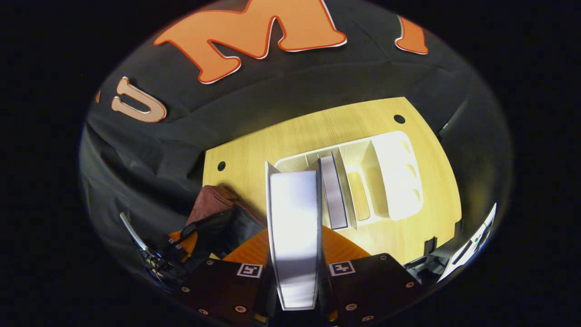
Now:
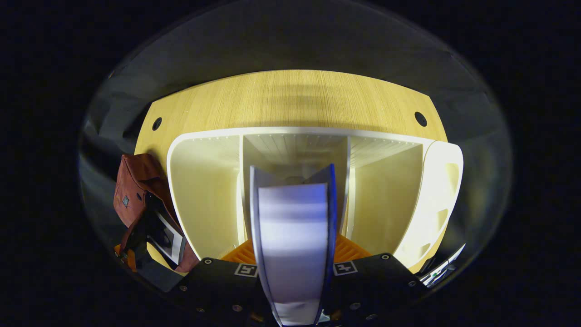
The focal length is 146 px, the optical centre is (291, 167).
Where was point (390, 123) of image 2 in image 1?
[375, 130]
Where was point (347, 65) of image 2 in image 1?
[336, 102]
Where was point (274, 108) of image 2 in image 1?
[304, 140]
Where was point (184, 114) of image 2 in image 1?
[245, 155]
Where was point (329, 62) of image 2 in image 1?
[326, 104]
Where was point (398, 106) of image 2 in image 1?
[378, 115]
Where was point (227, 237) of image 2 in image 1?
hidden
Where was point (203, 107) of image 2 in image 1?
[259, 148]
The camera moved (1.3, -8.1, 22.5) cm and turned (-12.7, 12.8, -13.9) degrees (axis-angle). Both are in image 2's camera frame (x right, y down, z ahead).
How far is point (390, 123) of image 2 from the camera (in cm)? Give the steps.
Match in image 1: (375, 130)
Lens distortion: too large to triangulate
Depth by eye ≈ 29.0 cm
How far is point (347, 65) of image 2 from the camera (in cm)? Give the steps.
Match in image 1: (336, 102)
Lens distortion: too large to triangulate
Depth by eye ≈ 25.9 cm
